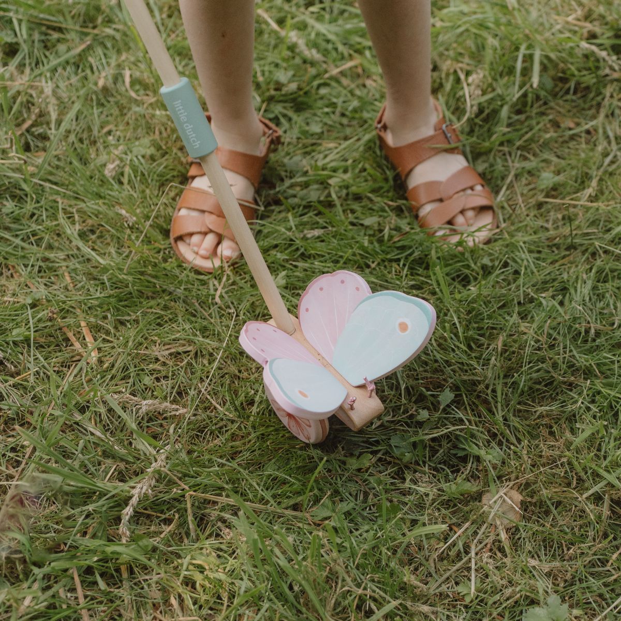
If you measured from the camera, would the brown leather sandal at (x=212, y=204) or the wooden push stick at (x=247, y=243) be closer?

wooden push stick

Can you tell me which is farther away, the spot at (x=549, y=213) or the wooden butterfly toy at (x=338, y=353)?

spot at (x=549, y=213)

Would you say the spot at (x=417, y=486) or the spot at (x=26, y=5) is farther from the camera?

spot at (x=26, y=5)

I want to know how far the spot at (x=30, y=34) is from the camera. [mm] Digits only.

1181

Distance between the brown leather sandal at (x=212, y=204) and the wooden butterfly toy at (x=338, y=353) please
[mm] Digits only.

256

